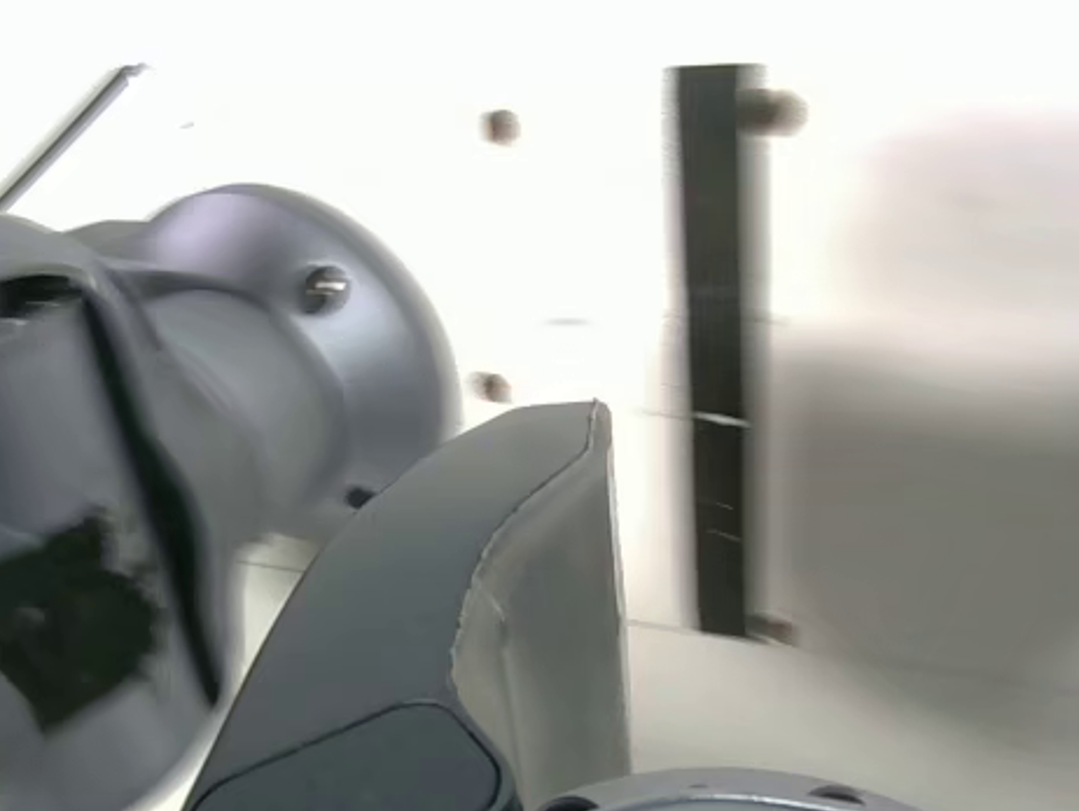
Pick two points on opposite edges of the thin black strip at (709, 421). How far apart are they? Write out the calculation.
Actual size ≈ 14.7 cm
Edges: (707, 629), (715, 66)
Size in the image = √((715 − 707)² + (629 − 66)²) = 563 px
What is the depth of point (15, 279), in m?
0.155
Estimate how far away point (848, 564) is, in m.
0.237
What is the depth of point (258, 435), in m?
0.209
